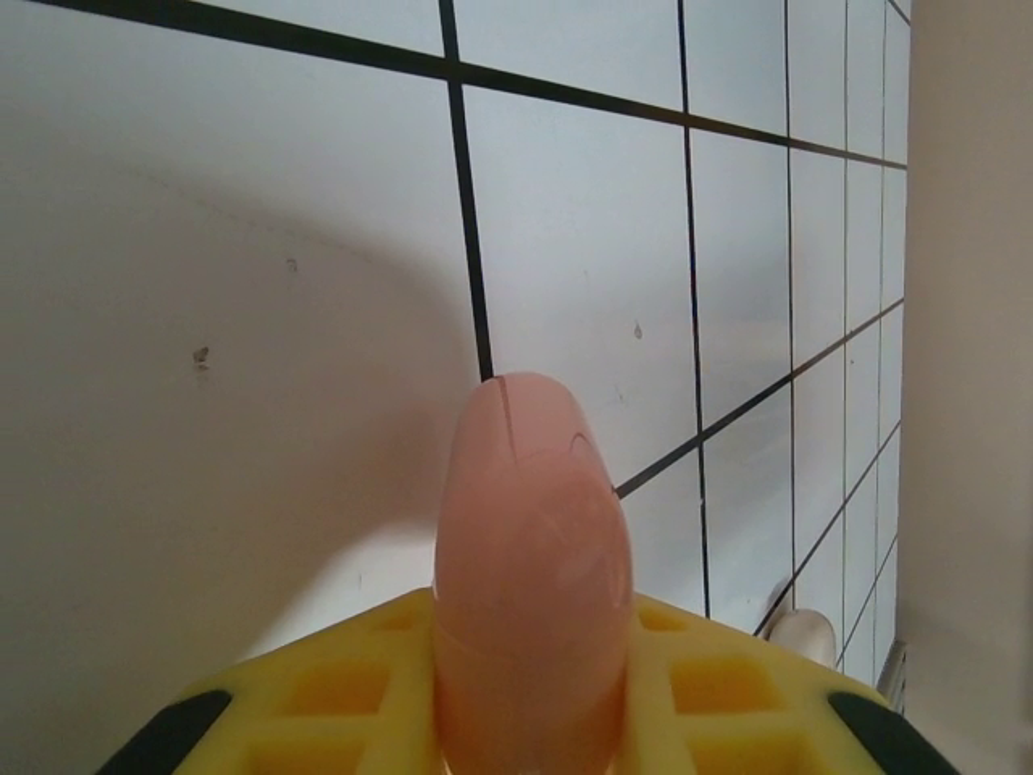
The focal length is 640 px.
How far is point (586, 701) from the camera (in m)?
0.06
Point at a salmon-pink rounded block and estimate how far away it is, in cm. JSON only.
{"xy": [533, 561], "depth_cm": 6.3}
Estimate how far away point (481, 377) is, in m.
0.13
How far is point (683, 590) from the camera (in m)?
0.21
